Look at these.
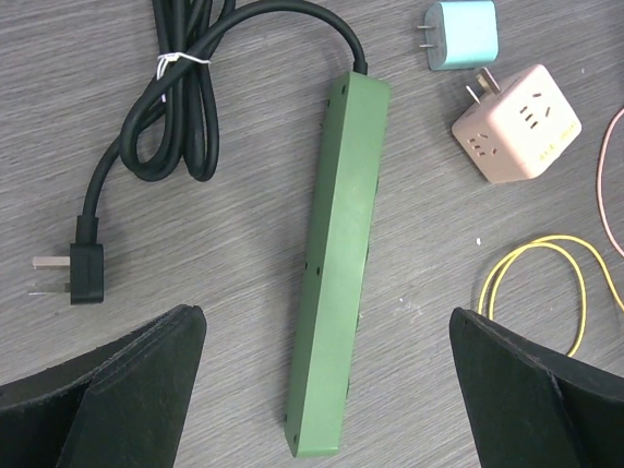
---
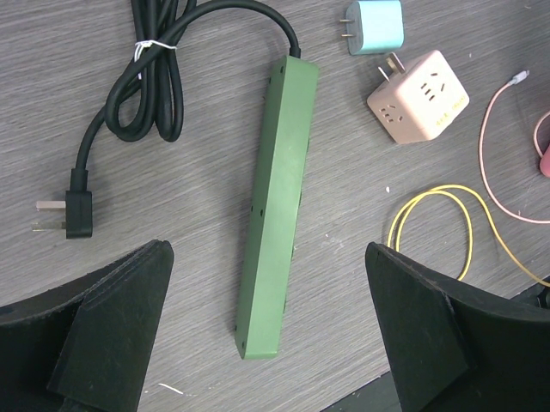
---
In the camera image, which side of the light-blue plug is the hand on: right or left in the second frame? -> left
